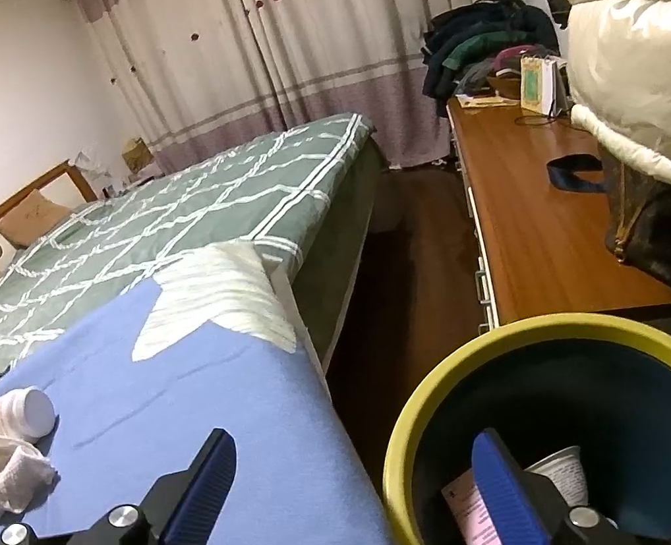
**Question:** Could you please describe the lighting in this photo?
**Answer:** Indoor lighting, moderately bright, with darker floor areas.

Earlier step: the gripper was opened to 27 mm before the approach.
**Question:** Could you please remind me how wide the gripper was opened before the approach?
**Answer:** The gripper was opened to 27 mm before the approach.

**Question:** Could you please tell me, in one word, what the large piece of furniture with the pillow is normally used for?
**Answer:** Sleeping

**Question:** In the actual world, the wooden desk near 542,232 is how far from the spot near 479,539, in m? Answer in a sentence.
**Answer:** From the wooden desk near 542,232 to the spot near 479,539 it is 0.51 meters.

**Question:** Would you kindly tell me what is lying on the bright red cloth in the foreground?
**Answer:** The cloth is blue, not red.

